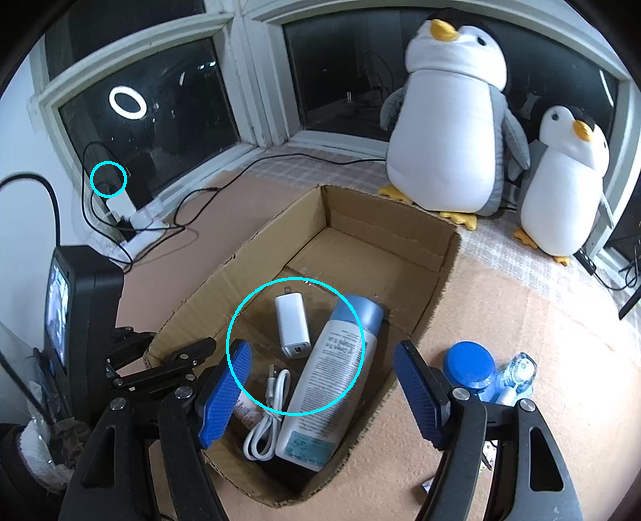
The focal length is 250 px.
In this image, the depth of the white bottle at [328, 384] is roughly 16.1 cm.
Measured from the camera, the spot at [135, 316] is 26.4 cm away.
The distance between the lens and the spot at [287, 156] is 48.4 cm.
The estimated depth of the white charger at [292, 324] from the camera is 19.1 cm.
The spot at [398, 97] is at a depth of 26.8 cm.
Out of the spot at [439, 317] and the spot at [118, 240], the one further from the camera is the spot at [118, 240].
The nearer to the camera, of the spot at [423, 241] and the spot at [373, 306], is the spot at [373, 306].
